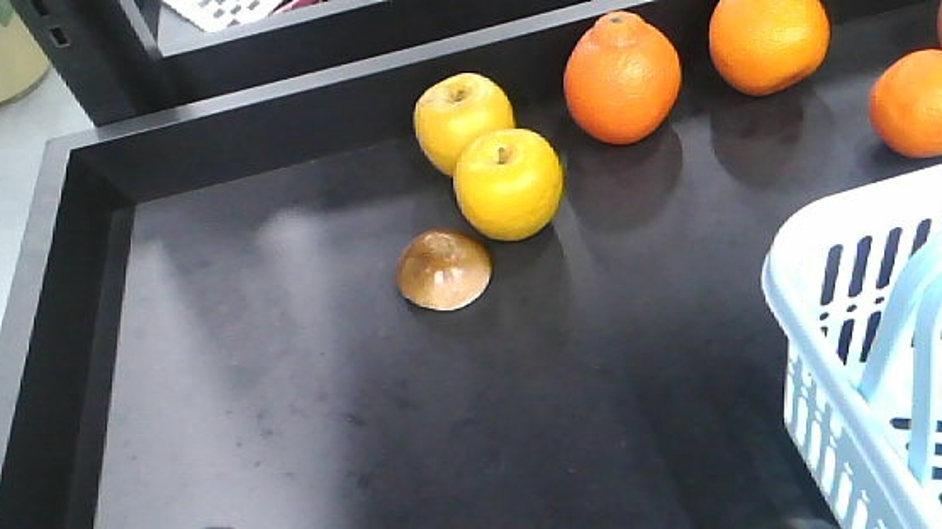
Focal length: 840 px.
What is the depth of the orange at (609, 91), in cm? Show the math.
True span ≈ 9.0 cm
Edges: (578, 123), (664, 37)
Apparent span = sqrt((664 - 578)^2 + (123 - 37)^2) = 122 px
Distance = focal length * true span / apparent span = 840 * 9.0 / 122 = 62.0 cm
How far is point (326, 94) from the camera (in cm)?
70.1
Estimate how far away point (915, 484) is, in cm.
33.0
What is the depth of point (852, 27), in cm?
73.9
